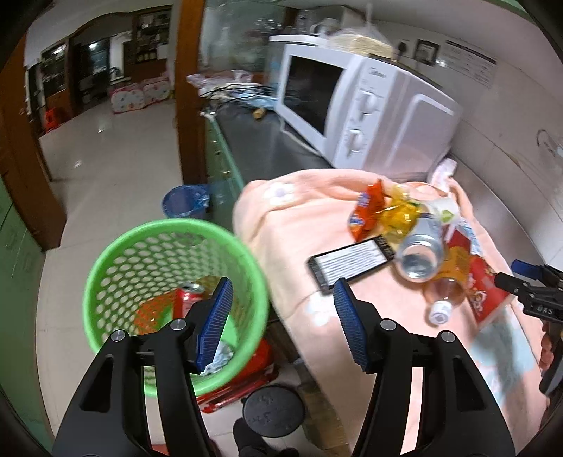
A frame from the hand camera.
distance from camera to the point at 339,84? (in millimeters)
The point at 339,84 sits about 321 mm away.
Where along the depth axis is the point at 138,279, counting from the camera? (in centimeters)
About 32.2 cm from the camera.
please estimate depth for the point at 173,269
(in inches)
I'd say 14.9 in.
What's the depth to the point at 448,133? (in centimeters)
Estimated at 36.3 cm.
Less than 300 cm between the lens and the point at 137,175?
Yes
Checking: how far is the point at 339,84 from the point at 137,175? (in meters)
~1.769 m
